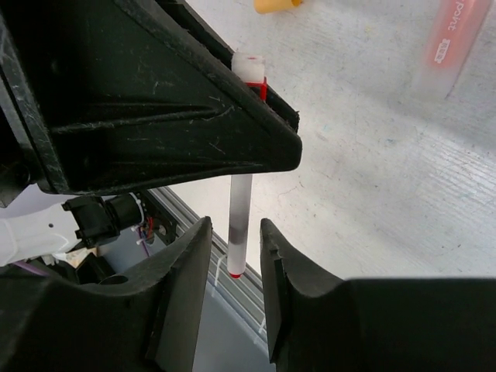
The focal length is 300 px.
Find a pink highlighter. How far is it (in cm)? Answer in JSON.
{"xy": [459, 19], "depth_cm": 16.7}
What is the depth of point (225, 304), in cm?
48.8
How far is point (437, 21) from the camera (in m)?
0.175
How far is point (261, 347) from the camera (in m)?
0.453
